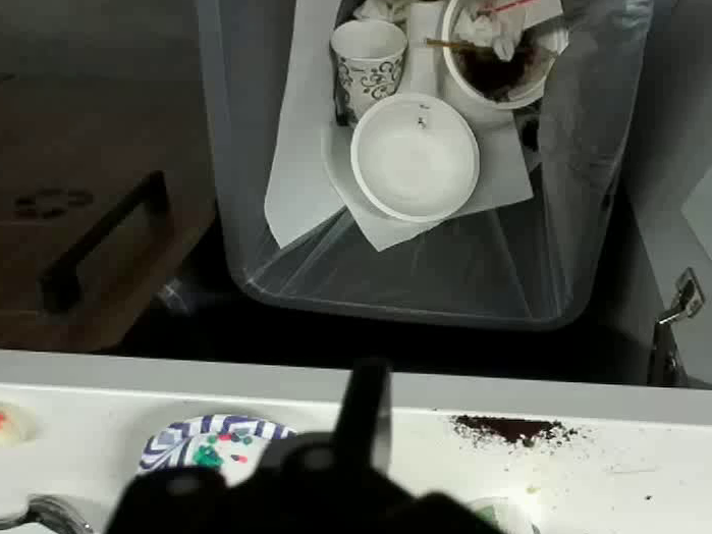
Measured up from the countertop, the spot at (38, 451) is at 0.000 metres.
